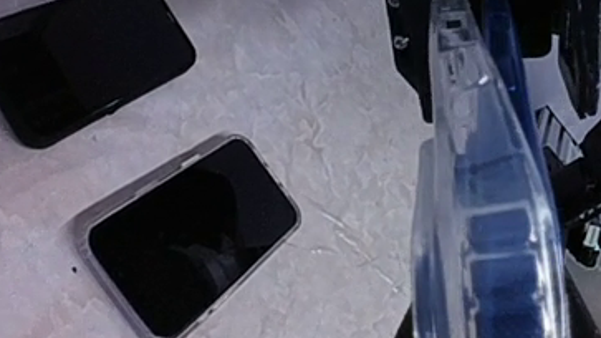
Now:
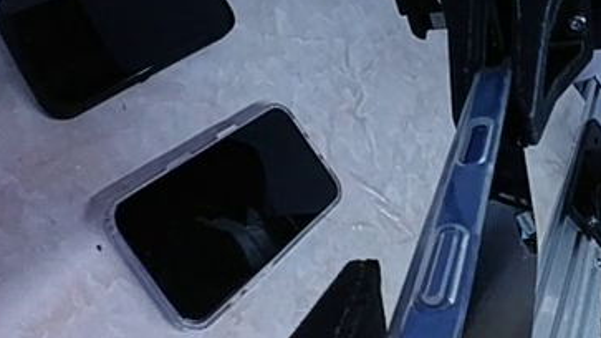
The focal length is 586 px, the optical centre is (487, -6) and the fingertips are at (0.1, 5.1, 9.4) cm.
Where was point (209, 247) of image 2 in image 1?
[177, 270]
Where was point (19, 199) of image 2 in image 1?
out of view
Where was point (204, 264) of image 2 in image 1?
[173, 285]
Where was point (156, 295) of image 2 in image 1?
[129, 314]
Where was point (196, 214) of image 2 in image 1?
[169, 242]
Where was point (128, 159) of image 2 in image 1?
[99, 187]
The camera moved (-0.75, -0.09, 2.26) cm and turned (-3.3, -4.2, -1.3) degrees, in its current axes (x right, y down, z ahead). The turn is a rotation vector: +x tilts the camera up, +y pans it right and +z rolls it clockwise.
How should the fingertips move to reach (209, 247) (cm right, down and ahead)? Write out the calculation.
Match in image 1: (177, 270)
Lens distortion: too large to triangulate
Depth by eye ≈ 25.4 cm
Right of the camera ≈ -14.0 cm
Down from the camera ≈ 12.8 cm
From the fingertips = (right, down, depth) − fingertips = (-14.0, 12.8, 25.4) − (0.1, 5.1, 9.4) = (-14.1, 7.7, 16.0) cm
Between the fingers? no
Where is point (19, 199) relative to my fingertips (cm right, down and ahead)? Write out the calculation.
Match in image 1: out of view, so can't triangulate
Depth by eye ≈ 19.1 cm
Right of the camera ≈ -20.9 cm
Down from the camera ≈ 9.2 cm
From the fingertips = (right, down, depth) − fingertips = (-20.9, 9.2, 19.1) − (0.1, 5.1, 9.4) = (-21.0, 4.1, 9.7) cm
Between the fingers? no
